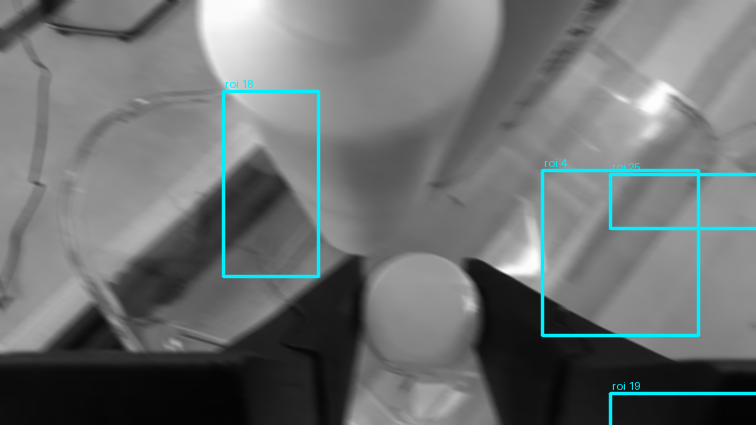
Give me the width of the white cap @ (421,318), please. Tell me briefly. Around 2.6cm across.
